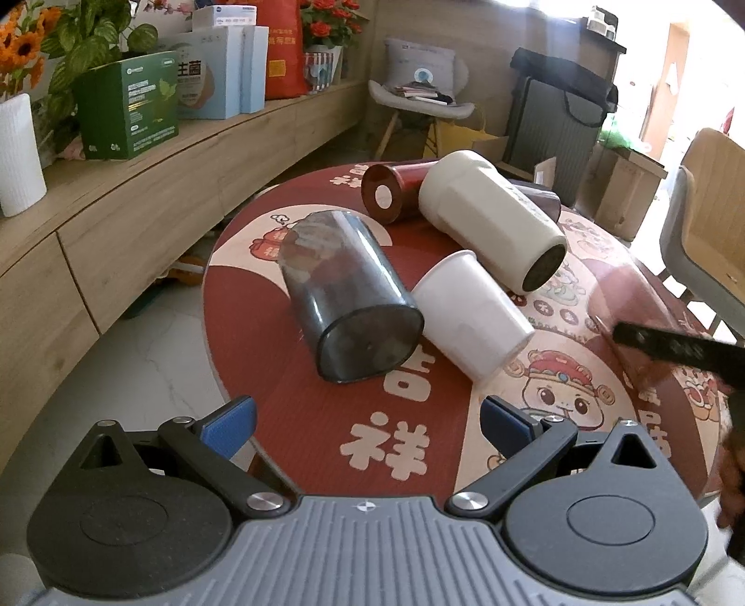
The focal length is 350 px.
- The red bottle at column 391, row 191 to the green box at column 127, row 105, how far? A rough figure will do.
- About 50 centimetres.
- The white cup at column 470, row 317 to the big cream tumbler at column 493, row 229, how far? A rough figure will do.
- About 12 centimetres.
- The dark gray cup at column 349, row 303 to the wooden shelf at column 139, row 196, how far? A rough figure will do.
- About 54 centimetres.
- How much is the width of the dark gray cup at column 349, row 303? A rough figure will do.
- About 6 centimetres.
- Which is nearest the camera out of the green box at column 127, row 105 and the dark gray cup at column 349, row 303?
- The dark gray cup.
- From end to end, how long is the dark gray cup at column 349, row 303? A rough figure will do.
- About 11 centimetres.
